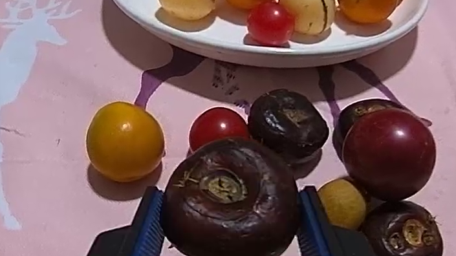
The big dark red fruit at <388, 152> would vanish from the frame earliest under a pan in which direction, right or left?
left
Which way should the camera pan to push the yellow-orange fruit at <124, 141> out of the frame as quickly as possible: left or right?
right
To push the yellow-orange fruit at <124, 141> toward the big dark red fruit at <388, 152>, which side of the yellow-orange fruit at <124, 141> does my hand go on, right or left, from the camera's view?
left
